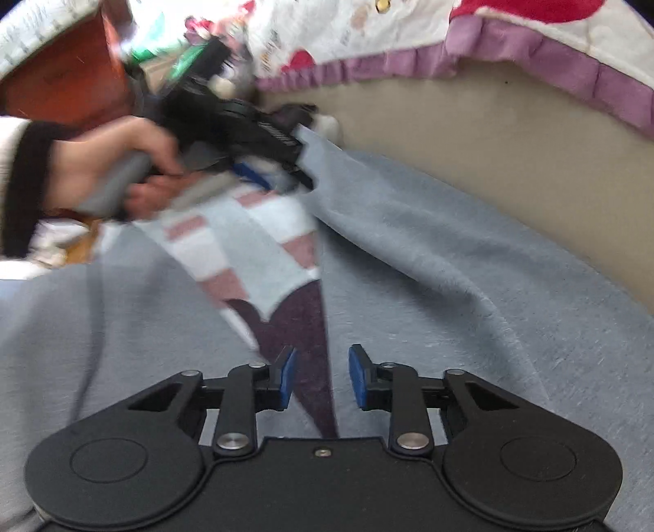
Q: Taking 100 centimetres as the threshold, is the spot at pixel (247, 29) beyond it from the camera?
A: nope
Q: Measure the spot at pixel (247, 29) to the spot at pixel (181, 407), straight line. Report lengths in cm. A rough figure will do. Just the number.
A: 97
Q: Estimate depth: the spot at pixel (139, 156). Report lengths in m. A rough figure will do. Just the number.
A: 0.19
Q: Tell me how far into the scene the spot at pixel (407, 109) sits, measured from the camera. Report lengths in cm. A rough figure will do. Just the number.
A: 41
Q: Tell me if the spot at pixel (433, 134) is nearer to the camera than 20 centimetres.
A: nope
